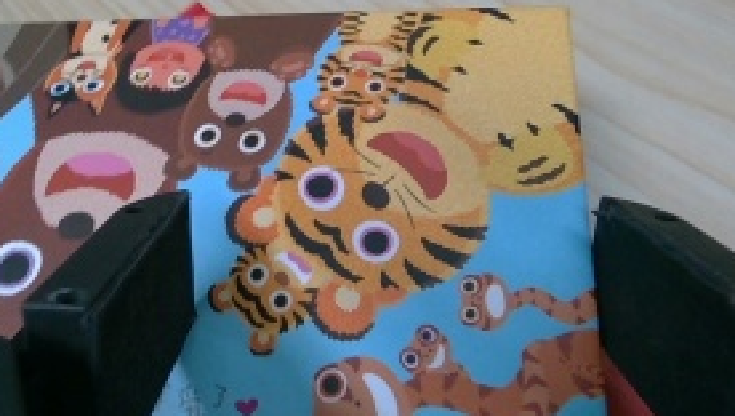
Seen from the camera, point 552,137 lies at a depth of 101 mm.
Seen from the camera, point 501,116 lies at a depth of 103 mm.
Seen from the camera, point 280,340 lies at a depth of 102 mm.
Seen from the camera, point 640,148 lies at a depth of 144 mm.
